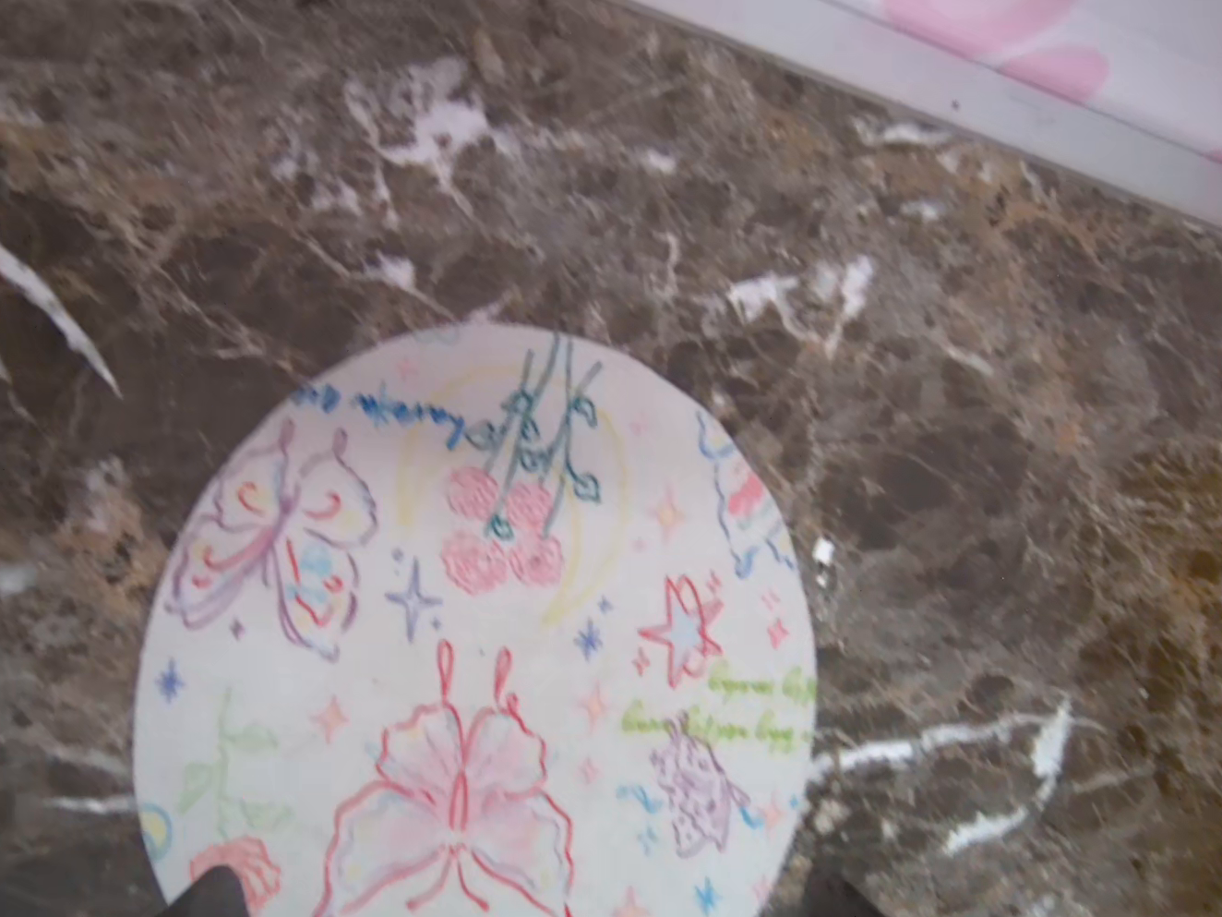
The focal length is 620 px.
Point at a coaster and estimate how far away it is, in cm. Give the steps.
Pixel: (473, 722)
Endpoints: (139, 678), (809, 747)
Size in the image = √((809 − 139)² + (747 − 678)²) = 674 px
Physical size ≈ 17.0 cm
Distance from the camera = focal length × physical size / size in the image = 620 × 17.0 / 674 = 15.6 cm
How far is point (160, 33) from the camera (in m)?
0.14
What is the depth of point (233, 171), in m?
0.14
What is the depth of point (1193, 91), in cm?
19.3
